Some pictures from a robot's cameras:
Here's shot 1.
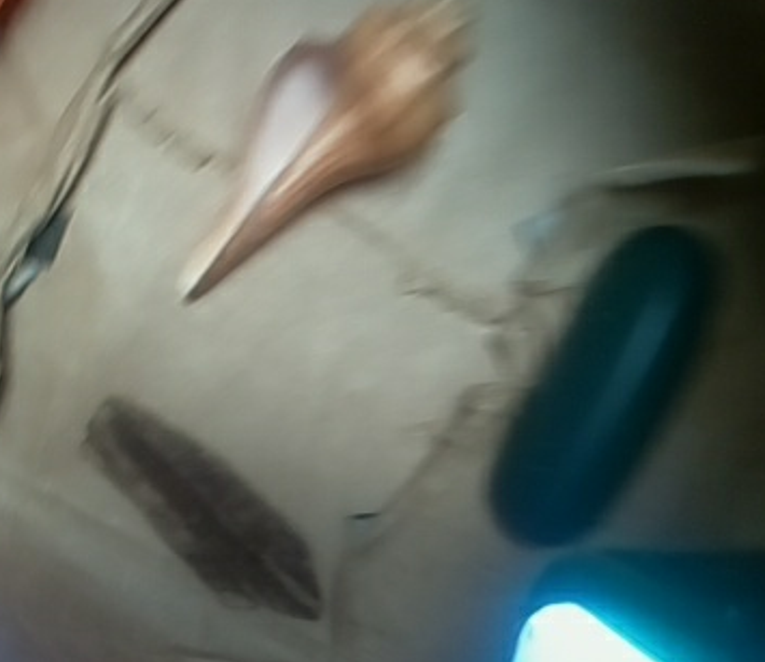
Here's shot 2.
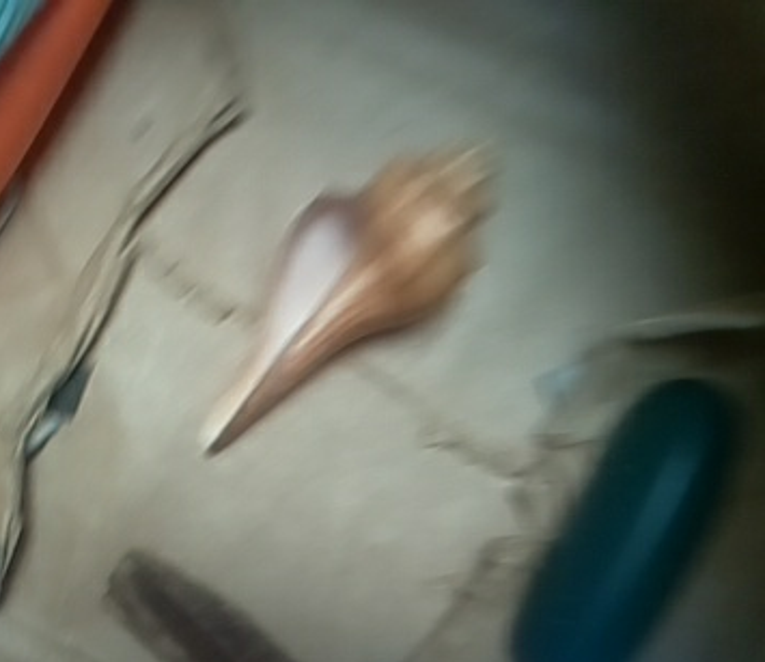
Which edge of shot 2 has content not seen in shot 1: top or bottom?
top
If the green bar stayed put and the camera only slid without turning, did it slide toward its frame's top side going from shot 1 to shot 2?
yes
